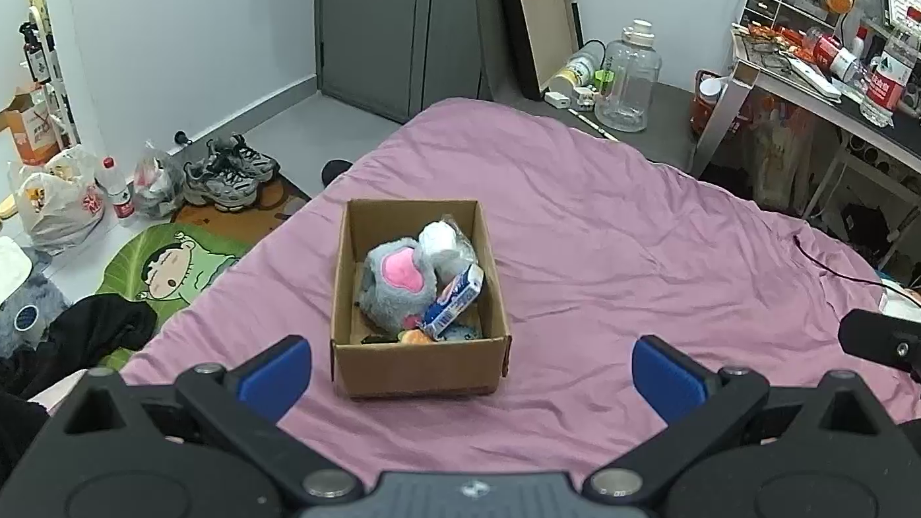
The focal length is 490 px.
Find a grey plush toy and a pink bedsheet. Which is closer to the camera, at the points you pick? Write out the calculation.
Grey plush toy: at (396, 287), depth ≈ 48.2 cm
Pink bedsheet: at (612, 248), depth ≈ 65.8 cm
Compare the depths: 48.2 < 65.8
Closer: grey plush toy
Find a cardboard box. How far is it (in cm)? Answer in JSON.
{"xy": [473, 367], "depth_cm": 43.1}
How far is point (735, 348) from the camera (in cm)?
52.9
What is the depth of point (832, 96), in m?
0.645
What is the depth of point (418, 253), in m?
0.512
